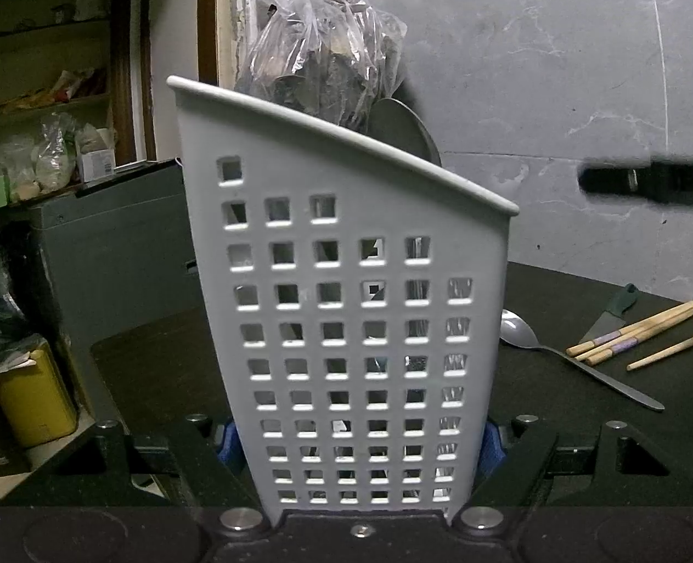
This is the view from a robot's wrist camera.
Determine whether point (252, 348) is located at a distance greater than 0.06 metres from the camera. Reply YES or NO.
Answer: YES
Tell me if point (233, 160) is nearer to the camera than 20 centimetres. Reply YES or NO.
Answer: YES
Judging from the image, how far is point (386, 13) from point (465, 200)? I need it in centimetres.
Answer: Approximately 49.8 centimetres.
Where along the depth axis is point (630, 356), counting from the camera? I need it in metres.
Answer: Maybe 0.267 metres.
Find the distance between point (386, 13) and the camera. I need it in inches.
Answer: It's roughly 17.7 inches from the lens.
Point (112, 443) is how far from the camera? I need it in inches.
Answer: It's about 3.1 inches away.
